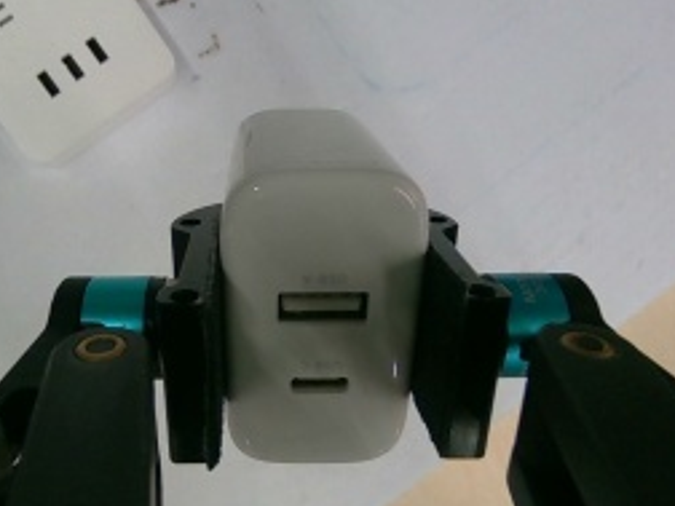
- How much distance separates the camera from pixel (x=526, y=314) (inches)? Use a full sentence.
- From where the picture was taken, pixel (x=526, y=314) is about 3.7 in away.
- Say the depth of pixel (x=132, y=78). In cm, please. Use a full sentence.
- Pixel (x=132, y=78) appears at a camera distance of 26.7 cm.
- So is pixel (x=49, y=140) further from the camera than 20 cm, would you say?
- yes
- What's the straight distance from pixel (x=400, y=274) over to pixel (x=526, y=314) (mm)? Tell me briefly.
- Straight-line distance, pixel (x=400, y=274) to pixel (x=526, y=314): 19 mm.
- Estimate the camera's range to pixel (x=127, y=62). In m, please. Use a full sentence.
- Looking through the camera, pixel (x=127, y=62) is about 0.265 m away.
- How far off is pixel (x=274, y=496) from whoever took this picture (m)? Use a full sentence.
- Pixel (x=274, y=496) sits 0.337 m from the camera.
